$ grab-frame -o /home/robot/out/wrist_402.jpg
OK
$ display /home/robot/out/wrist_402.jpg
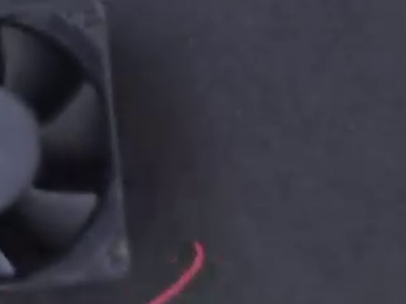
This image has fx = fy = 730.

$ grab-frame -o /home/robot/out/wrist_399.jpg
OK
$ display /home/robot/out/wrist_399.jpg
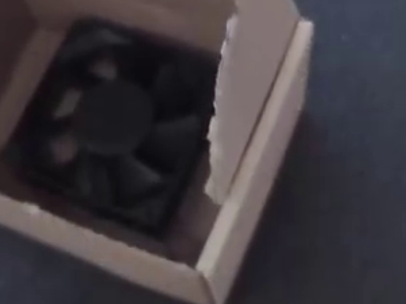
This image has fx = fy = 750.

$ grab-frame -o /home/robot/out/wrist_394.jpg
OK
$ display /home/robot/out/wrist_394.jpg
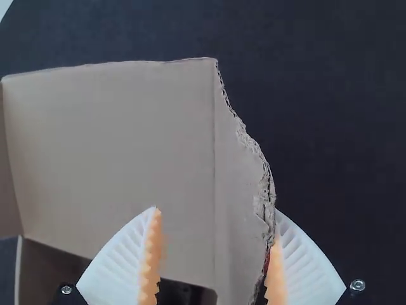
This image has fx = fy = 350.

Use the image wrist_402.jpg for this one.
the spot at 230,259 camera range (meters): 0.26
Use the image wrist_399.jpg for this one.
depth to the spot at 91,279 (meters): 0.38
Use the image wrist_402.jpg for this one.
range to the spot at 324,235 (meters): 0.26
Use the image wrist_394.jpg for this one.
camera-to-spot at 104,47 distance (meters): 0.39
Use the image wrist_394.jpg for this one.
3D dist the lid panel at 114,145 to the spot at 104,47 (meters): 0.24
